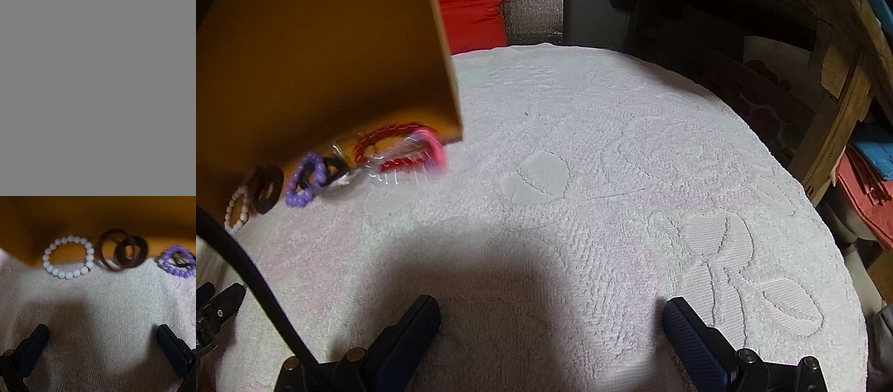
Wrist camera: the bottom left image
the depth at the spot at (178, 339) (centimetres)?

Around 7.5 cm.

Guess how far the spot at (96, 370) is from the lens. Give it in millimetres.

Roughly 85 mm from the viewpoint.

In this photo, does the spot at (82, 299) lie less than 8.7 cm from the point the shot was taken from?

no

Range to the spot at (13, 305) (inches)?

4.9 in, roughly.

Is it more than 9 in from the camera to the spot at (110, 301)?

no

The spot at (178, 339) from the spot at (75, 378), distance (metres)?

Approximately 0.082 m.

